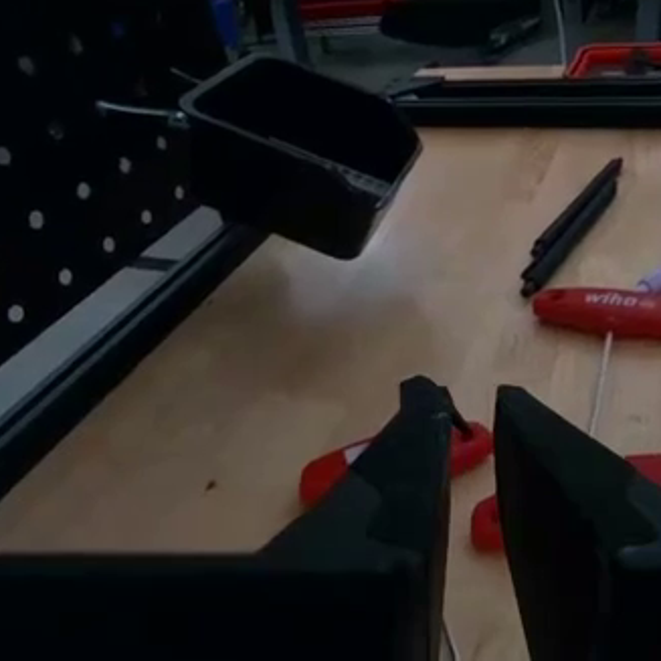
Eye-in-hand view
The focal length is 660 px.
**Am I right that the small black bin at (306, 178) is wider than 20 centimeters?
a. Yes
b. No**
b

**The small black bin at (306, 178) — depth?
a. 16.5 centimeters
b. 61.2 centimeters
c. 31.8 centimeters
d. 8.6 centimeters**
c

